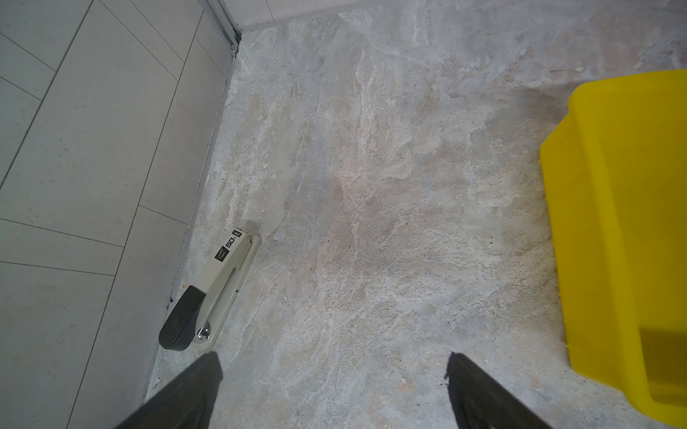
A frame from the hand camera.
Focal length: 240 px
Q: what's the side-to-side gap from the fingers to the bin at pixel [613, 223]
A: It comes to 203 mm to the right.
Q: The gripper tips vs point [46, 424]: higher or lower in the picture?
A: The gripper tips are higher in the picture.
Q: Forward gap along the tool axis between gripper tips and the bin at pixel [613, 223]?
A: Roughly 91 mm.
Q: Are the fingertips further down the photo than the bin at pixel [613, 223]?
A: Yes.
